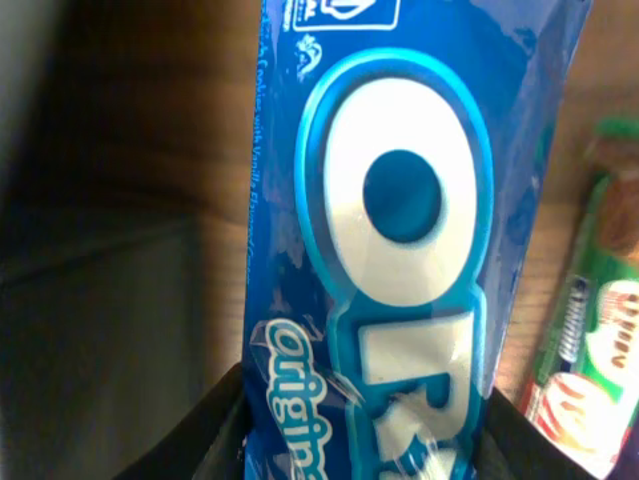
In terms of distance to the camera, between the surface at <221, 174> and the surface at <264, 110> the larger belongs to the surface at <221, 174>.
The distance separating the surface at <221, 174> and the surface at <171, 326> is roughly 5.1 cm.
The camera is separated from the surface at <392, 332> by 5.9 cm.
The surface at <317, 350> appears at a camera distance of 6.2 cm.
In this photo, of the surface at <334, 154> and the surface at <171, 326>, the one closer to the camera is the surface at <334, 154>.
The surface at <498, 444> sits 5.9 cm from the camera.
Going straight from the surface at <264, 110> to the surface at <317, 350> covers 3.5 cm.
